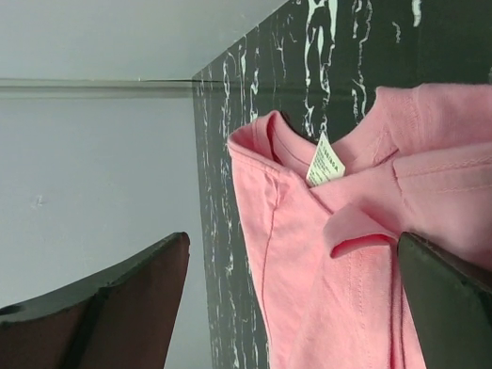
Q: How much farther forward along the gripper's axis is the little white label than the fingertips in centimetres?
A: 5.3 centimeters
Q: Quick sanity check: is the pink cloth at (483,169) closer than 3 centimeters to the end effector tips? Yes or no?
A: no
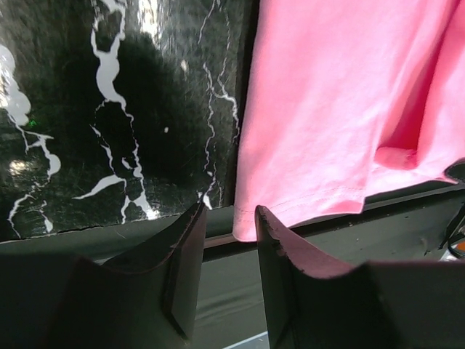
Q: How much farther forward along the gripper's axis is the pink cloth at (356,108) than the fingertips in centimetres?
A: 6.0 centimeters
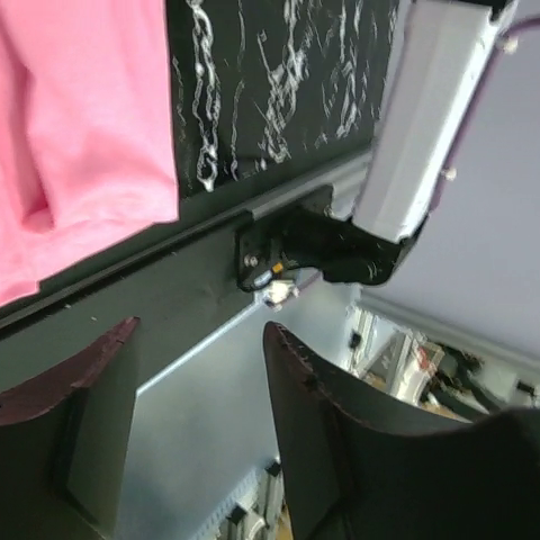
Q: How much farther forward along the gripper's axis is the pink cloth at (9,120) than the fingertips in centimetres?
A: 13.3 centimeters
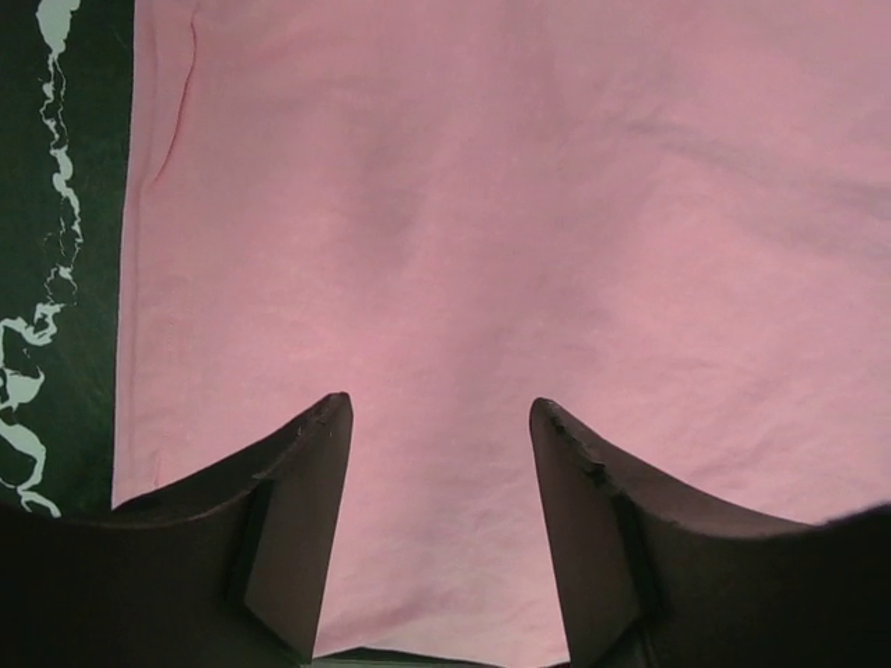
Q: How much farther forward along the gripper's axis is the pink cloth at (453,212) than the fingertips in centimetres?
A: 12.4 centimeters
